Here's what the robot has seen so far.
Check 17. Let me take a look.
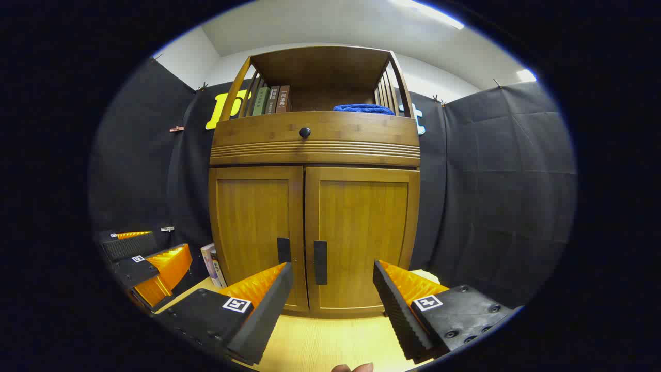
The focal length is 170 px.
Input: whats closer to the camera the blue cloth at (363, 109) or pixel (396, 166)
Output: pixel (396, 166)
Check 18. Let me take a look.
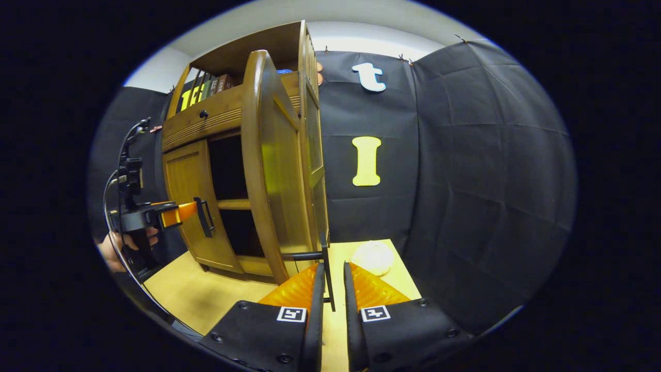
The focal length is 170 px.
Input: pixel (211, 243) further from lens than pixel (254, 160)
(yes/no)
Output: yes
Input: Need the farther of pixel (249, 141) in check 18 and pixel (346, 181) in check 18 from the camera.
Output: pixel (346, 181) in check 18
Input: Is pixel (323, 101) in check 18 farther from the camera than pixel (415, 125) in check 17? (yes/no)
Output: yes
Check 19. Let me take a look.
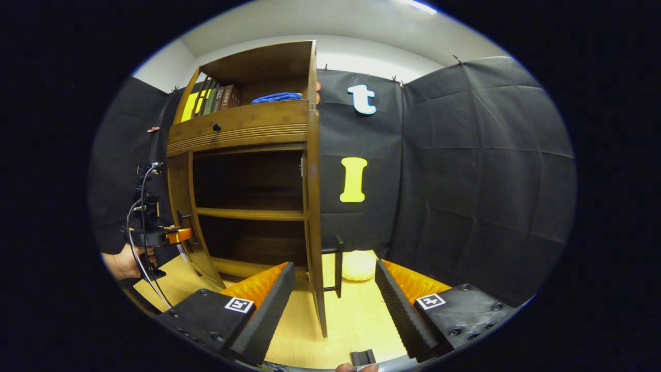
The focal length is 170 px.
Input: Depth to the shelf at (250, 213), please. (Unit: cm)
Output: 47.3
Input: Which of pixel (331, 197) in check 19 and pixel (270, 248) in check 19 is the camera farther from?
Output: pixel (331, 197) in check 19
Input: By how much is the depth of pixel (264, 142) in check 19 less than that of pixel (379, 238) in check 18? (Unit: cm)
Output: 71.6
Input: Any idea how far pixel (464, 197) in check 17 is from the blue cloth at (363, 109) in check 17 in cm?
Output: 96.6
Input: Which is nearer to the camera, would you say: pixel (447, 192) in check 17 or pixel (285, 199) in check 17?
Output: pixel (285, 199) in check 17
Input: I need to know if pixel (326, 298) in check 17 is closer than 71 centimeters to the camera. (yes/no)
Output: yes
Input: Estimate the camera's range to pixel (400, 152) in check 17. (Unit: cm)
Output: 35.8
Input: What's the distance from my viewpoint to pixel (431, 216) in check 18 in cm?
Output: 90.1
